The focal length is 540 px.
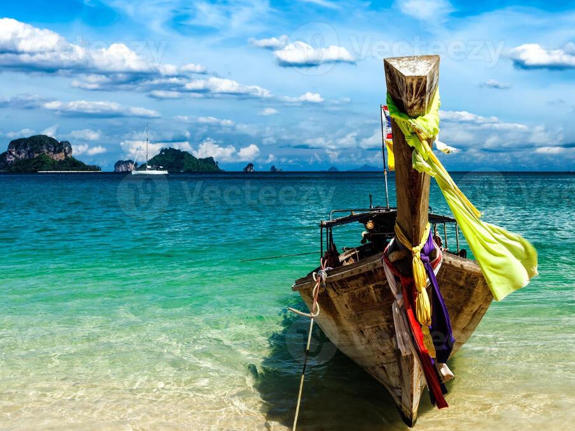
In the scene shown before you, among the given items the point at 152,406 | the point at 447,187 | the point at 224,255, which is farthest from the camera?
the point at 224,255

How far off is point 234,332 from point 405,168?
24.3ft

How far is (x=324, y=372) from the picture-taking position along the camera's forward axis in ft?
30.8

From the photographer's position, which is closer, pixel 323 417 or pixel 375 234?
pixel 323 417

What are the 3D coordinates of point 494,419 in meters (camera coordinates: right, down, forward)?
(2.95, 2.90, 7.54)

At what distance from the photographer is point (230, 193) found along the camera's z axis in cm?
7427

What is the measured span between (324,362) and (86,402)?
13.3 ft

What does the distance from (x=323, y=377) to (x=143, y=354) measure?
12.0 ft

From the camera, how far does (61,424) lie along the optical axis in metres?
7.74

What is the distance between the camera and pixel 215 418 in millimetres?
7877

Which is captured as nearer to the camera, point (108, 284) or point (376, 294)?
point (376, 294)

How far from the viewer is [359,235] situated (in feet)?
89.2

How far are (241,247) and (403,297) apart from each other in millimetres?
16932

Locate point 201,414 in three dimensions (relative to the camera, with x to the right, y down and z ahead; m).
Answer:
(-1.27, 2.95, 8.01)

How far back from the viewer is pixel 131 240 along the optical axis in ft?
84.0

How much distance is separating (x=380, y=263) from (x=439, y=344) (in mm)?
1212

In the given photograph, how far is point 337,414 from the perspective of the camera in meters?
7.90

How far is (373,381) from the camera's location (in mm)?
8866

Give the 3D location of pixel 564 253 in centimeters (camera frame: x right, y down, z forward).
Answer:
(1069, 148, 2038)

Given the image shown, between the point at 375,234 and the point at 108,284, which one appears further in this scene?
the point at 108,284

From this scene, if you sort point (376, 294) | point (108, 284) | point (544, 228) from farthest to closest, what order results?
1. point (544, 228)
2. point (108, 284)
3. point (376, 294)

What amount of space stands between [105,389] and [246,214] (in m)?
30.1

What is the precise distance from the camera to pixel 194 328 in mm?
12204
